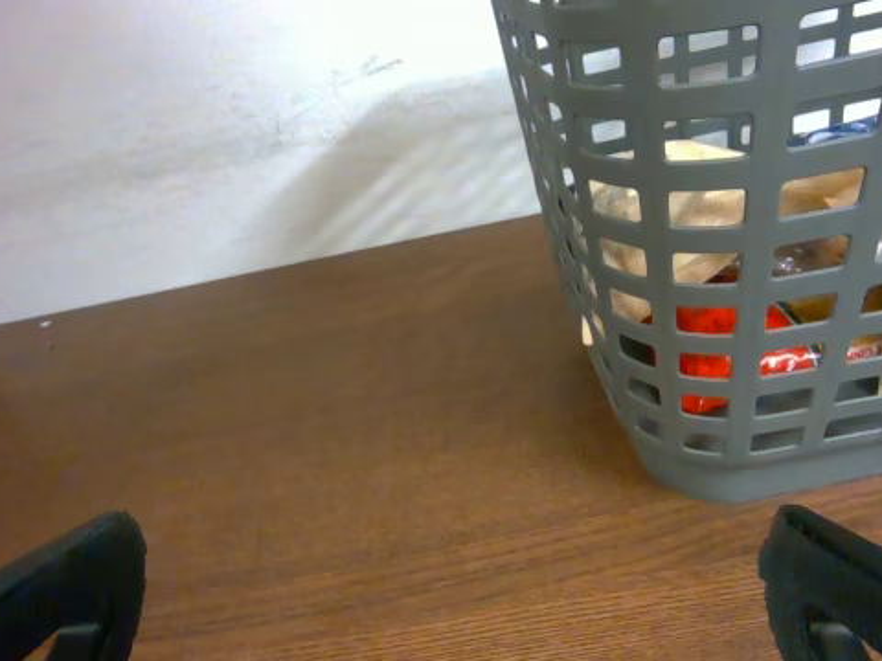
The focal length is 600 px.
Operator: Is the fingertip distance to the laundry basket near (644, 74) shorter than 5.6 cm? (Y/N)
Robot: N
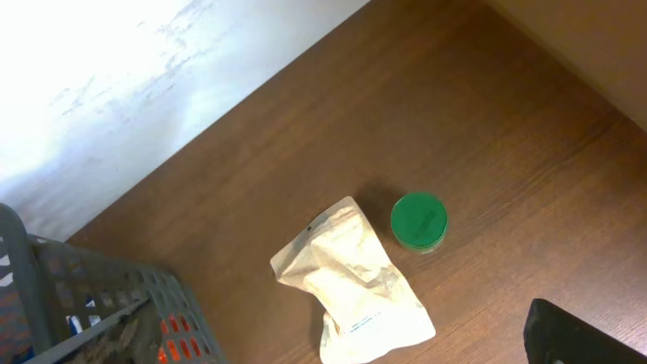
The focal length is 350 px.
Operator: Is the fingertip distance to the white pouch near (332, 262) shorter than 70 cm? (Y/N)
Robot: Y
